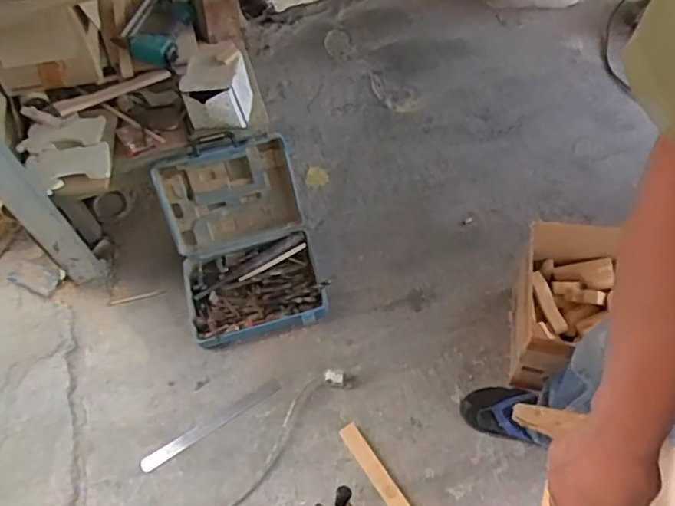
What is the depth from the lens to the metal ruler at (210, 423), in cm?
123.8
